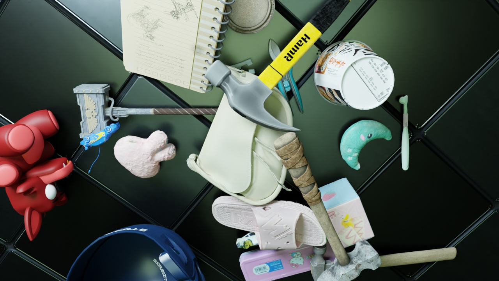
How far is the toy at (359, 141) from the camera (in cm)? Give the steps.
Edges: (343, 159), (381, 123)
Actual size across the view ~ 10.3 cm
Size in the image = sqrt((381 - 343)**2 + (159 - 123)**2) = 52 px
Focal length ~ 360 px
Depth = focal length * actual size / size in the image = 360 * 10.3 / 52 = 71.3 cm
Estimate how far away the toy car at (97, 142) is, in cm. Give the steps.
Edges: (119, 124), (88, 172)
Actual size across the view ~ 10.5 cm
Size in the image = sqrt((119 - 88)**2 + (172 - 124)**2) = 57 px
Depth = focal length * actual size / size in the image = 360 * 10.5 / 57 = 66.3 cm
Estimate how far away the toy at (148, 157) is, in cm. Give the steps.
Edges: (113, 152), (176, 152)
Actual size across the view ~ 12.0 cm
Size in the image = 176 - 113 = 63 px
Depth = focal length * actual size / size in the image = 360 * 12.0 / 63 = 68.6 cm
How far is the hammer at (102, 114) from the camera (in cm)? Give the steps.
Edges: (79, 134), (216, 109)
Actual size across the view ~ 26.5 cm
Size in the image = sqrt((216 - 79)**2 + (134 - 109)**2) = 139 px
Depth = focal length * actual size / size in the image = 360 * 26.5 / 139 = 68.6 cm
